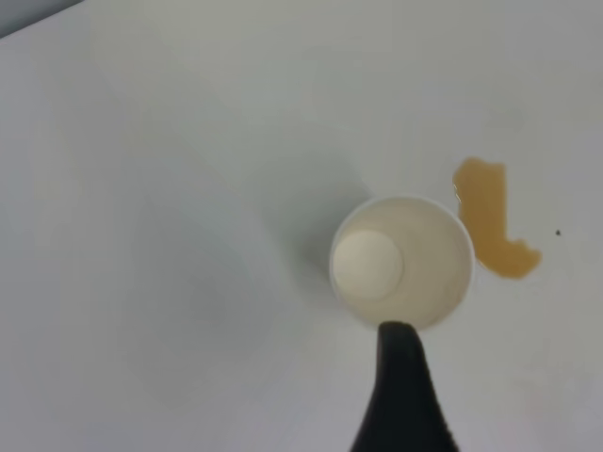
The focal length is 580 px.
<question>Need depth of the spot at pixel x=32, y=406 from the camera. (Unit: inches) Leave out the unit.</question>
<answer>19.9</answer>
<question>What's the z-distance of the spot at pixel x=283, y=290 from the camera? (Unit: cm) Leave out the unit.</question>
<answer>51.9</answer>
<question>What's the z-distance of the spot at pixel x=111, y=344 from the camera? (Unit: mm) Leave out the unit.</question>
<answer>510</answer>
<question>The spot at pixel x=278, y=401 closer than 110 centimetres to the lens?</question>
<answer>yes</answer>
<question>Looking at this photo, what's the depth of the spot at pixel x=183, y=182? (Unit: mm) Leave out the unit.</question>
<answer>491</answer>
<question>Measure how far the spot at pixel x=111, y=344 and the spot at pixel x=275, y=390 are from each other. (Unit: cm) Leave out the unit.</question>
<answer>15.0</answer>
